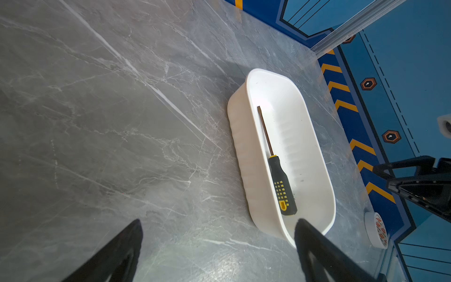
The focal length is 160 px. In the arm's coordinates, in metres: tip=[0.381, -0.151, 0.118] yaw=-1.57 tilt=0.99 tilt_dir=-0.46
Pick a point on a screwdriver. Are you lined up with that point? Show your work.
Screwdriver: at (282, 187)
Where the gripper would land, going straight down: (166, 219)
Error right in the picture ≈ 0.179 m
Error up in the picture ≈ 0.040 m
Picture right, in the arm's axes = (cos(yaw), sin(yaw)) = (cos(-1.57), sin(-1.57)) = (0.001, -1.000)
Picture up, in the arm's axes = (-sin(yaw), cos(yaw)) = (1.000, 0.001)
Move = error right × picture right + error up × picture up = 0.179 × (0.001, -1.000) + 0.040 × (1.000, 0.001) = (0.040, -0.179) m
Goal = tip + move = (0.381, -0.151) + (0.040, -0.179) = (0.421, -0.330) m
Distance to move = √(0.040² + (-0.179)²) = 0.183 m
Lined up (within 0.02 m)? 0.183 ≥ 0.02, so no
